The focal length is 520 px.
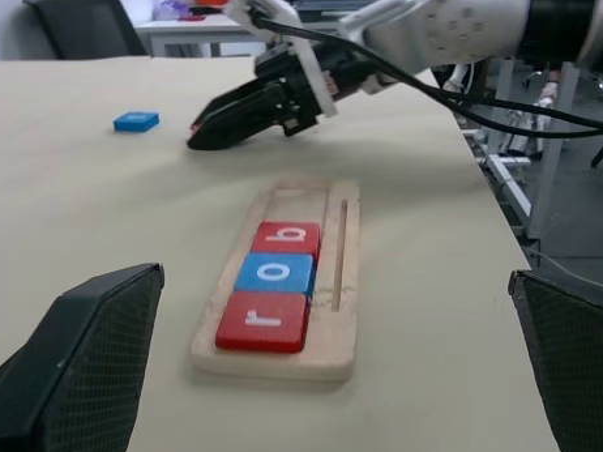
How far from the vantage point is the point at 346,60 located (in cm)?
35.8

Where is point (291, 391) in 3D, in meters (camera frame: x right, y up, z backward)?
(-0.003, -0.057, -0.175)

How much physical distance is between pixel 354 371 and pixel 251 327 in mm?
41

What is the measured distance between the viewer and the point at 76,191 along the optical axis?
33.8cm

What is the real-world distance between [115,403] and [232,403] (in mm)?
101

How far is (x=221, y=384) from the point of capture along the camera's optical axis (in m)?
0.179

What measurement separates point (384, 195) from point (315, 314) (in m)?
0.134

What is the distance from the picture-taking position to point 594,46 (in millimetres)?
322

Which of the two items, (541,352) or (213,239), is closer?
(541,352)

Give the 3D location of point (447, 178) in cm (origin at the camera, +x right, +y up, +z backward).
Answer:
(9.4, 3.1, -33.5)

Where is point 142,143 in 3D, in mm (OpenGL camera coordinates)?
(-130, 68, -425)

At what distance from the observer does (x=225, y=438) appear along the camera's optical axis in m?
0.158

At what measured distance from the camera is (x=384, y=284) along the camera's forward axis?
0.233 meters

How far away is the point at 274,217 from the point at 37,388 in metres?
0.226

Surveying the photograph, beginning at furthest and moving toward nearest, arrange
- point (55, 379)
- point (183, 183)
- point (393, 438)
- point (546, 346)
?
point (183, 183), point (393, 438), point (546, 346), point (55, 379)

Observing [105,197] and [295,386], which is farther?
[105,197]

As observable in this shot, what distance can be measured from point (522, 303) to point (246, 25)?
0.322 metres

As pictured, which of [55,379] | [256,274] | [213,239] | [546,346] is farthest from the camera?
[213,239]

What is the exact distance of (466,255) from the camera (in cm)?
25.3

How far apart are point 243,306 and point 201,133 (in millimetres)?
228

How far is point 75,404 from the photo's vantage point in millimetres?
63

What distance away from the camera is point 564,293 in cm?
8.2

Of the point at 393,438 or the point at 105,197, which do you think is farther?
the point at 105,197
